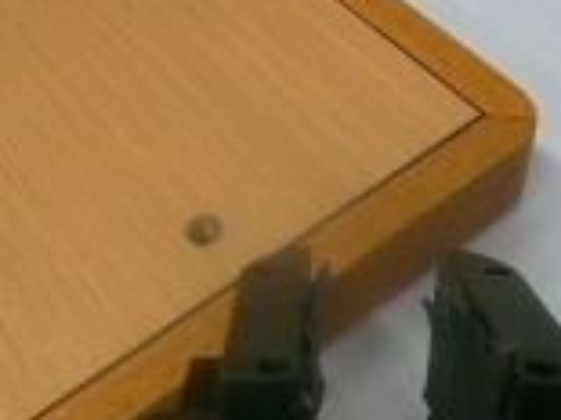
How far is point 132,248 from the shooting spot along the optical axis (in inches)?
5.17

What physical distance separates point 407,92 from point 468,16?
49 millimetres

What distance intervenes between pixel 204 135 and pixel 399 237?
4.1 centimetres

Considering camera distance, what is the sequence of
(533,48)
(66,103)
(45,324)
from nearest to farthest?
(45,324) → (66,103) → (533,48)

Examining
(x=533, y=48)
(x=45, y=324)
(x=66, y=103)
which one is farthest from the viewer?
(x=533, y=48)

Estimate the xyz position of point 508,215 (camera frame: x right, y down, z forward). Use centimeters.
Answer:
(4.3, 0.1, 14.9)

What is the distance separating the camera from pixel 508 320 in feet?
0.257

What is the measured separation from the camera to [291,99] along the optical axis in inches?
5.77

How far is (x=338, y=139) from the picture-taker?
14.0 centimetres

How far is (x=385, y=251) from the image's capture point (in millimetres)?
129

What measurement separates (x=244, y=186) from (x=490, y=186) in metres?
0.043

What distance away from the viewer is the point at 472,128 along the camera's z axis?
137 mm

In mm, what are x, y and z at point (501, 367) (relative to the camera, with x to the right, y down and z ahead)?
(21, 15, 72)

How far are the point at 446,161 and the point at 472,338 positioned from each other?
0.058 m

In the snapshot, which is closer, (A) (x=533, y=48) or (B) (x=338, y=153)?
(B) (x=338, y=153)

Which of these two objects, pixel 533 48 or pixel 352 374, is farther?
pixel 533 48

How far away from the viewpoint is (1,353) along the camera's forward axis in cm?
12.2

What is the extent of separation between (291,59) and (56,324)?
0.218ft

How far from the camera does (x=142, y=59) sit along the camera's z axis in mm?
158

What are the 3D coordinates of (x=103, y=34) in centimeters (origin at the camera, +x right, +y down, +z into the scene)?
(-3.6, -3.5, 16.4)

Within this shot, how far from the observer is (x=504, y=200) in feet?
0.473

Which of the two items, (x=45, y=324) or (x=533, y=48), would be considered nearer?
(x=45, y=324)
